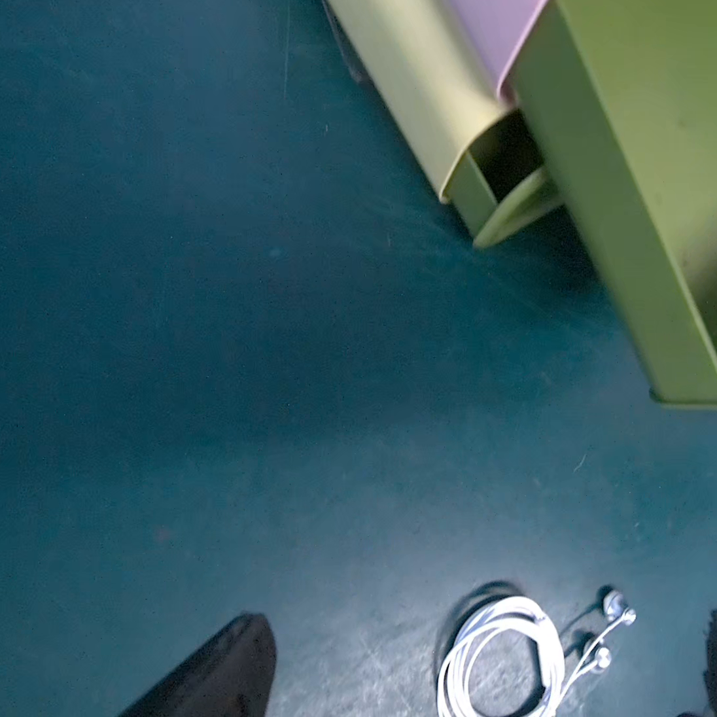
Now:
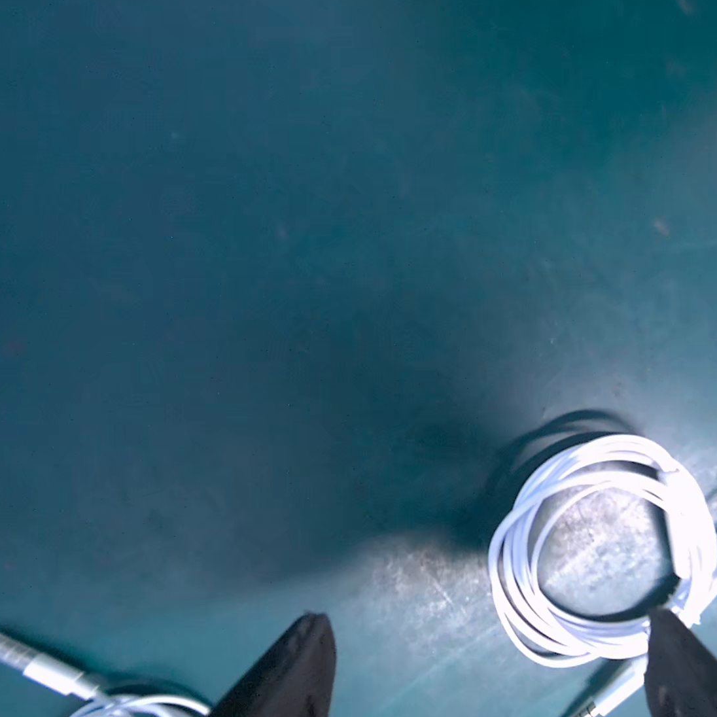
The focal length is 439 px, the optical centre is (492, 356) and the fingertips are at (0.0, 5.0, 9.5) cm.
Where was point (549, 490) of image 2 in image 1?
[476, 632]
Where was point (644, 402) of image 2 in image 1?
[527, 576]
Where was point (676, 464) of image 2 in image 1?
[543, 614]
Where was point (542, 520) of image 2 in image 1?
[471, 651]
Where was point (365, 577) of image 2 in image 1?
[358, 694]
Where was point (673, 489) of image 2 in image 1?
[542, 629]
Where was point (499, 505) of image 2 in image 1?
[445, 642]
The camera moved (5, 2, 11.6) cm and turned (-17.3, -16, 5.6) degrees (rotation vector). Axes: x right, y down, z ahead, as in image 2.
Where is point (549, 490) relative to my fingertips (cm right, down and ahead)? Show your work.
Match in image 1: (476, 632)
Lens distortion: small
With the camera's turn undone = (476, 632) rotated by (17.3, 16, -5.6) degrees = (614, 473)
Shift in x = 614 - 549 = 65 px
Pixels from centre = 614 - 492 = 122 px
Depth = (focal length * move right - pixels from centre * move ahead) / shift = (439 * 5 - 122 * 11.6) / 65 = (2195 - 1415.2) / 65 = 779.8 / 65 = 12.0 cm
Right of the camera: about 1.5 cm
Down from the camera: about 3.4 cm
From the fingertips = (right, down, depth) - fingertips = (1.5, 3.4, 12.0) - (0.0, 5.0, 9.5) = (1.5, -1.6, 2.5) cm
Between the fingers? no
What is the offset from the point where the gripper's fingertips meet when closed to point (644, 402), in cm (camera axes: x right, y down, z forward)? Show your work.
Match in image 1: (527, 576)
Lens distortion: small, but non-square pixels can throw off triangulation
Depth by eye: about 13.1 cm
Right of the camera = (x - centre x) * depth / focal length = (644 - 492) * 13.1 / 439 = 4.5 cm
Down from the camera = (y - centre y) * depth / focal length = (402 - 356) * 13.1 / 439 = 1.4 cm
From the fingertips = (right, down, depth) - fingertips = (4.5, 1.4, 13.1) - (0.0, 5.0, 9.5) = (4.5, -3.6, 3.6) cm
Between the fingers? no
